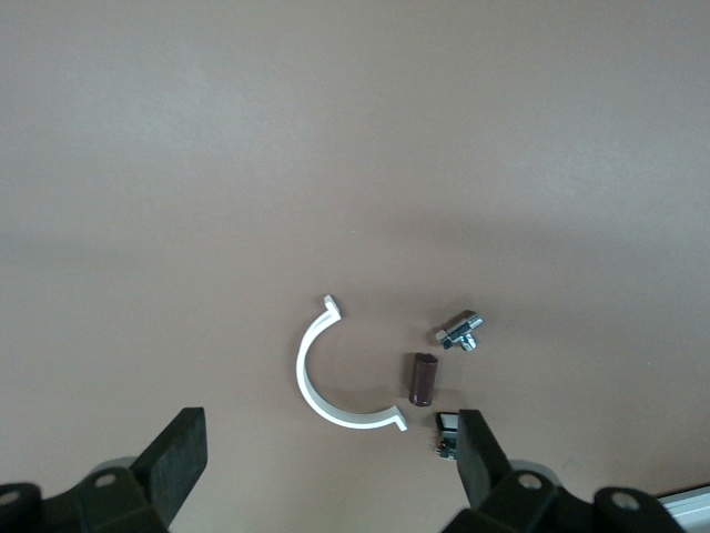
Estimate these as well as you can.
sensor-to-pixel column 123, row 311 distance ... 53 centimeters
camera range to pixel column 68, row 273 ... 51 centimeters
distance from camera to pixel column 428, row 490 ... 60 centimeters
